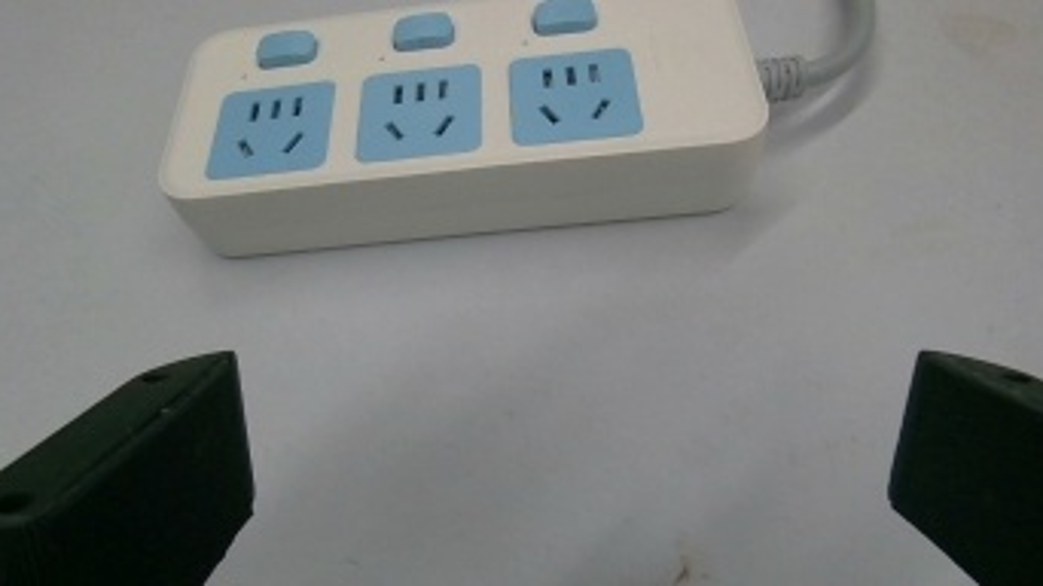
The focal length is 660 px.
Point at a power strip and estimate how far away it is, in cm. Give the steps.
Location: (471, 129)
Endpoints: (169, 146), (761, 90)
Size in pixels = √((761 - 169)² + (146 - 90)²) = 595 px
Physical size ≈ 16.2 cm
Depth = focal length · physical size / size in pixels = 660 · 16.2 / 595 = 18.0 cm
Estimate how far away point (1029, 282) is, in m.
0.173
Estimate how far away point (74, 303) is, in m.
0.200
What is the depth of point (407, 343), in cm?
18.3
